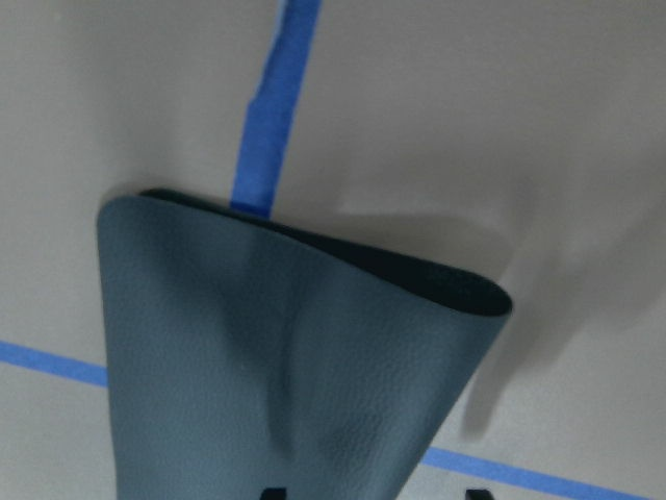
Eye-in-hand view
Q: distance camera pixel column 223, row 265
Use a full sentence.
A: In this image, the depth of pixel column 223, row 265 is roughly 12.2 cm.
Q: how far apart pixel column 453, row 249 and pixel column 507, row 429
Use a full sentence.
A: The distance from pixel column 453, row 249 to pixel column 507, row 429 is 7.5 cm.
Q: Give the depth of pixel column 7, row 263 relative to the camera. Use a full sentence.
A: From where the picture was taken, pixel column 7, row 263 is about 13.4 cm away.
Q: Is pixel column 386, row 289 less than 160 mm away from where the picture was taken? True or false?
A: True
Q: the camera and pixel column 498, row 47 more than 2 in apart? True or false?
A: True
